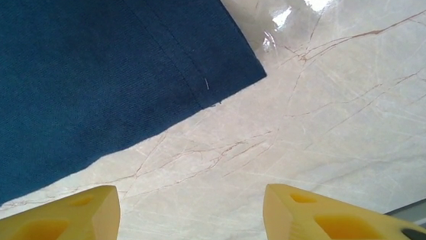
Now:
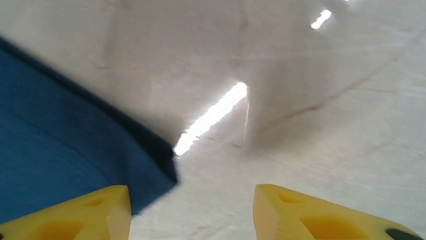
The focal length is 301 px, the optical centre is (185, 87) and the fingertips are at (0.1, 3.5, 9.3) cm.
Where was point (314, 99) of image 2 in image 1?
[381, 25]
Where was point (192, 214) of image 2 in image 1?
[236, 126]
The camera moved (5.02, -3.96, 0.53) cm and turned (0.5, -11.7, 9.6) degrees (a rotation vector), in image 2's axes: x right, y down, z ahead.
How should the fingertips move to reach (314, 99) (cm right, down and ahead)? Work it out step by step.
Same point in image 1: (381, 25)
Lens distortion: small
Without the rotation = (381, 25) rotated by (-0.5, 11.7, -9.6) degrees = (466, -26)
Parallax in x = 466 - 314 = 152 px
Pixels from centre = 466 - 185 = 281 px
Depth = (focal length · move right - pixels from centre · move ahead) / parallax = (301 · 5.02 - 281 · 0.53) / 152 = (1511.02 - 148.93) / 152 = 1362.09 / 152 = 9.0 cm
Right of the camera = (x - centre x) · depth / focal length = (314 - 185) · 9.0 / 301 = 3.9 cm
Down from the camera = (y - centre y) · depth / focal length = (99 - 87) · 9.0 / 301 = 0.4 cm
Offset = (right, down, depth) - fingertips = (3.9, 0.4, 9.0) - (0.1, 3.5, 9.3) = (3.8, -3.1, -0.3) cm
Between the fingers? no
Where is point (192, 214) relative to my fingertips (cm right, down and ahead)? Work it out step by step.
Same point in image 1: (236, 126)
Lens distortion: small
Without the rotation = (236, 126) rotated by (-0.5, 11.7, -9.6) degrees = (309, 116)
Parallax in x = 309 - 192 = 117 px
Pixels from centre = 309 - 185 = 124 px
Depth = (focal length · move right - pixels from centre · move ahead) / parallax = (301 · 5.02 - 124 · 0.53) / 117 = (1511.02 - 65.72) / 117 = 1445.3 / 117 = 12.4 cm
Right of the camera = (x - centre x) · depth / focal length = (192 - 185) · 12.4 / 301 = 0.3 cm
Down from the camera = (y - centre y) · depth / focal length = (214 - 87) · 12.4 / 301 = 5.2 cm
Offset = (right, down, depth) - fingertips = (0.3, 5.2, 12.4) - (0.1, 3.5, 9.3) = (0.2, 1.7, 3.1) cm
Between the fingers? no
